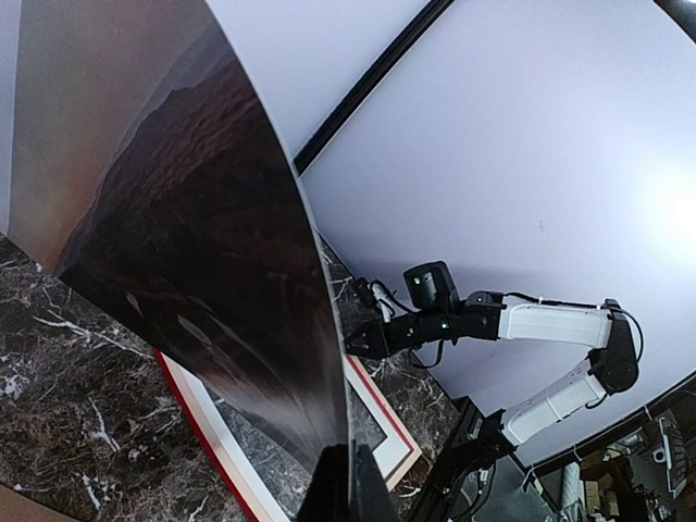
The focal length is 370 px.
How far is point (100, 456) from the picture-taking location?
1.021 ft

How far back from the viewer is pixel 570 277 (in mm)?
683

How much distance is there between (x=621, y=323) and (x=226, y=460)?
0.575 meters

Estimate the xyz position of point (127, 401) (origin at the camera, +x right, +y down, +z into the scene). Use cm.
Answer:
(-25.0, 16.6, 37.4)

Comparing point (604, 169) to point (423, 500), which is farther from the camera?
point (604, 169)

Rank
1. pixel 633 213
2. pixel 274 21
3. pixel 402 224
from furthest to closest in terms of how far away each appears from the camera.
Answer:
pixel 402 224 → pixel 633 213 → pixel 274 21

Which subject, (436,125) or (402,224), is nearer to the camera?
(436,125)

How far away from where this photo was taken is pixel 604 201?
0.617m

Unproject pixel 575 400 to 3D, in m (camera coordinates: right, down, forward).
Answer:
(0.378, 0.221, 0.484)

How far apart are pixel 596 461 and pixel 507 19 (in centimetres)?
316.3

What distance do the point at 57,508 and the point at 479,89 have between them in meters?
0.964

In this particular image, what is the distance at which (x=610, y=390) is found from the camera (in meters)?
0.440

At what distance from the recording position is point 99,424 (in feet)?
1.094

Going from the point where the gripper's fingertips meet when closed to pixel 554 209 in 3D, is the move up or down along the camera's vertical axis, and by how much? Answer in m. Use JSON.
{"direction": "up", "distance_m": 0.162}

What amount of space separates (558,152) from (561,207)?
0.367 feet

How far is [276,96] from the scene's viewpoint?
66.8 centimetres

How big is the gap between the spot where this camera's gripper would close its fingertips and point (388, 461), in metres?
0.545

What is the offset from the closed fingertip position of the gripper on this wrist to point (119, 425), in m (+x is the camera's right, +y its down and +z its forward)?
(-0.254, 0.133, 0.256)

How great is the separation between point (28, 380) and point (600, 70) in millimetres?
1053

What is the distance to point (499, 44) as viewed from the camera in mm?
653

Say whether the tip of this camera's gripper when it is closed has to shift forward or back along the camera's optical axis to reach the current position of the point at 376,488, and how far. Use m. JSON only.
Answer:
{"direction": "back", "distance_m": 0.025}

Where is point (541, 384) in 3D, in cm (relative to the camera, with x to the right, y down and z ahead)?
(47.1, 28.4, 75.0)

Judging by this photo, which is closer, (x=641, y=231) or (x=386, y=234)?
(x=641, y=231)

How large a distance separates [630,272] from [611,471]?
9.777 feet

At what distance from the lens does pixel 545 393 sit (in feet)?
1.759

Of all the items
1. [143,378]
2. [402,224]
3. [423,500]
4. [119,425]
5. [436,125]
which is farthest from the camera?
[402,224]

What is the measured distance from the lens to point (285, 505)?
411 mm
